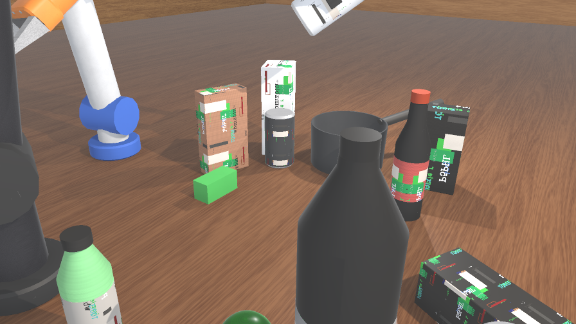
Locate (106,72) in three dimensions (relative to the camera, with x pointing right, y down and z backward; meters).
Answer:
(-0.387, -0.190, -0.937)

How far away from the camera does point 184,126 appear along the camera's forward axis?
121.6 cm

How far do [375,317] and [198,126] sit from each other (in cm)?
65.4

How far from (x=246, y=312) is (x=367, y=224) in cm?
24.2

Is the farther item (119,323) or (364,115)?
(364,115)

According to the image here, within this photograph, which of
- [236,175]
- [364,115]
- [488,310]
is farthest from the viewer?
[364,115]

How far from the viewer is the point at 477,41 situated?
2567mm

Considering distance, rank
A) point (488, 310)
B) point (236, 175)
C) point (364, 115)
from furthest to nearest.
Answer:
1. point (364, 115)
2. point (236, 175)
3. point (488, 310)

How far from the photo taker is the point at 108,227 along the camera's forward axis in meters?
0.758

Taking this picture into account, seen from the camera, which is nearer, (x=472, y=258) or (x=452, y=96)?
(x=472, y=258)

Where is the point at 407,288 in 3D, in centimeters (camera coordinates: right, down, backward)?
(17.1, 18.1, -62.7)

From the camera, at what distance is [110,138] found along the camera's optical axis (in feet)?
3.294

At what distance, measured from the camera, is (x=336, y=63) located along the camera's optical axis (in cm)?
196.5

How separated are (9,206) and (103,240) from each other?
0.212 metres

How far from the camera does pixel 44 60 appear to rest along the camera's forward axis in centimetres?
195.6

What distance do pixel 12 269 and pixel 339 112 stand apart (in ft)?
2.392

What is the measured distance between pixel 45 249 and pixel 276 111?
52.0 centimetres

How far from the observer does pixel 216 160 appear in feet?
3.048

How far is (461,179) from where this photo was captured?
3.102 ft

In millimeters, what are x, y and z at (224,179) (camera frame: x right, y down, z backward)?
(-123, 33, -854)

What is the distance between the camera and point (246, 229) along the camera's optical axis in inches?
29.84

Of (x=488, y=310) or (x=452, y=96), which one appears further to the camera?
(x=452, y=96)

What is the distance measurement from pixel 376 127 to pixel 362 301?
0.740 meters
